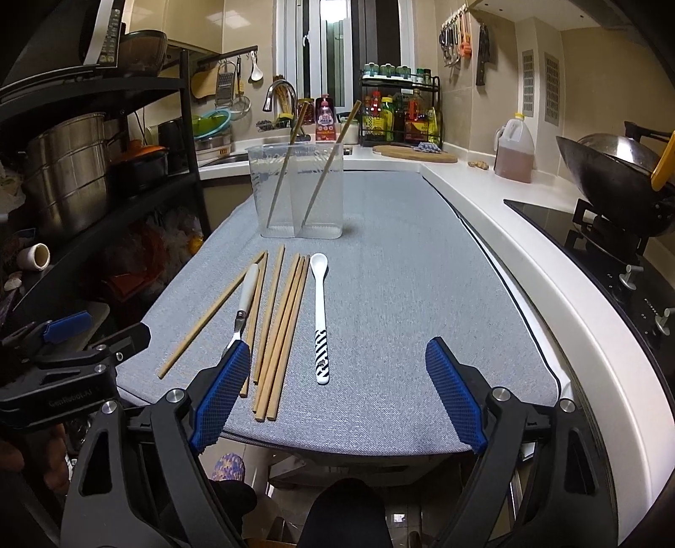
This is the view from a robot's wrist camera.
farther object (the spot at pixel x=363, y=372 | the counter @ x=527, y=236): the counter @ x=527, y=236
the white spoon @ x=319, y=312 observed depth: 27 cm
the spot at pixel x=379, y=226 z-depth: 45 cm
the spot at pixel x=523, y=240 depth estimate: 30 cm
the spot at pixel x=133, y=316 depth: 63 cm
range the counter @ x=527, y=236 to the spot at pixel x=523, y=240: 3 cm
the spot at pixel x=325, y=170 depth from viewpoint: 36 cm
